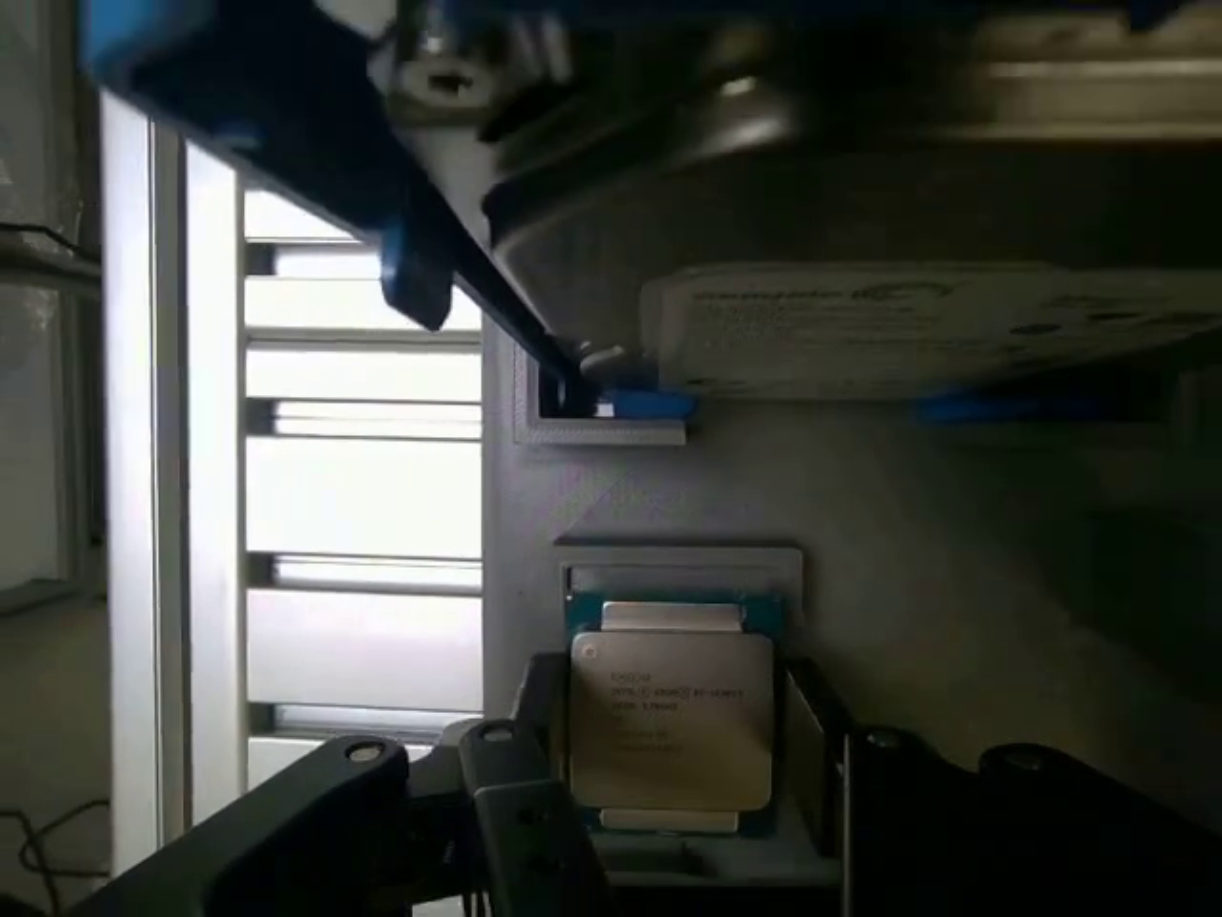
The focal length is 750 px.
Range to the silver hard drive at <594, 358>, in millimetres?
109
